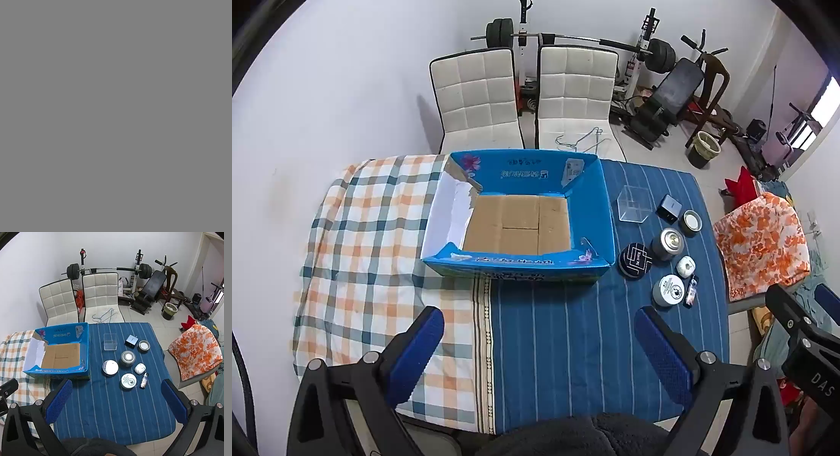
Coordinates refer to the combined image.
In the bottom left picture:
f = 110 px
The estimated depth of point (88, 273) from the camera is 1674 millimeters.
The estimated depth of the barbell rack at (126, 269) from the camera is 1550 millimeters.
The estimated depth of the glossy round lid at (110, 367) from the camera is 485 millimeters.
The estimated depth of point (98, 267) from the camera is 1663 millimeters.
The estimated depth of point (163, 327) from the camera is 1691 millimeters.
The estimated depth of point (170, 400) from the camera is 81 millimeters.
